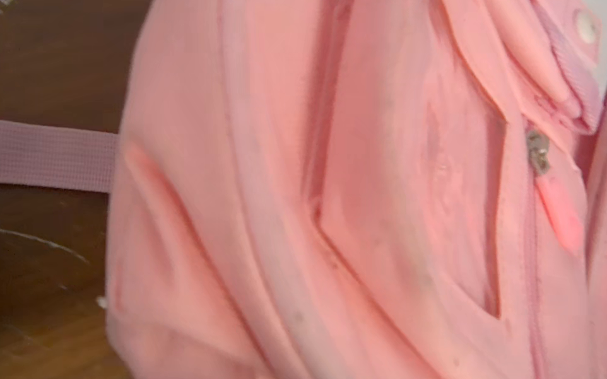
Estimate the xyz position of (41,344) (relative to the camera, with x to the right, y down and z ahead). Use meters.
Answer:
(-0.104, 0.058, 0.156)

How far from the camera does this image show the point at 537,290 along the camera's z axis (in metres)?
0.163

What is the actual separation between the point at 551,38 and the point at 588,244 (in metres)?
0.076

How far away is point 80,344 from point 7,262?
43 mm

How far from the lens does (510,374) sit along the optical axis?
0.486 ft

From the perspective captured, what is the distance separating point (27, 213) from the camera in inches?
6.24

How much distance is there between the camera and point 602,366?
7.32 inches

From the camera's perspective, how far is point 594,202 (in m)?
0.195

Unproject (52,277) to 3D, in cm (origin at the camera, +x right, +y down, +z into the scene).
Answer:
(-10.3, 3.4, 16.0)

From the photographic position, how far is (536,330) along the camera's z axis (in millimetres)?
160

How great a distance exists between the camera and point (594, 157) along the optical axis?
7.90 inches

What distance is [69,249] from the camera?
16.4 cm

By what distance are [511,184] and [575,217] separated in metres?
0.037

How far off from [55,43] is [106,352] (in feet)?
0.422

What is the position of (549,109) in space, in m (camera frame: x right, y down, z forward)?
(0.094, -0.031, 0.187)

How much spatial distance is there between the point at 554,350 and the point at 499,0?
113mm

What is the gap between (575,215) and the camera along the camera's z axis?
0.182m
